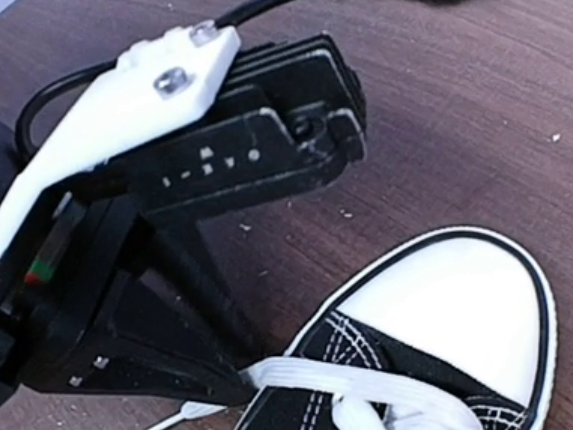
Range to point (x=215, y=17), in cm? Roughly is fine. 36
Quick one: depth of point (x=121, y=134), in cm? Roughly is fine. 10
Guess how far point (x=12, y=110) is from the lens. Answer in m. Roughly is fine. 0.36
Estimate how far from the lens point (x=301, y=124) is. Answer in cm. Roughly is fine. 9
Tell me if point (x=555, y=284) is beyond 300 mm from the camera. no
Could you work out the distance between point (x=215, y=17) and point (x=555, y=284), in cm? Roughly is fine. 29
